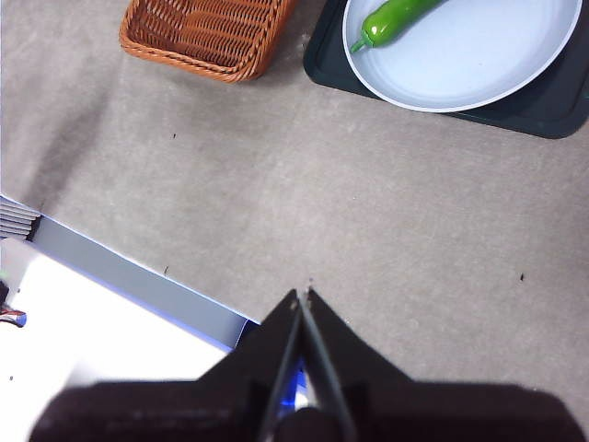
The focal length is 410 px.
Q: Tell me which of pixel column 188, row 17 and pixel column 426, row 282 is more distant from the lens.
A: Pixel column 188, row 17
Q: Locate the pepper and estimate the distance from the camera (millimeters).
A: column 398, row 20, 388 millimetres
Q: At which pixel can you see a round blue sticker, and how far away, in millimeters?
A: Can't see any round blue sticker
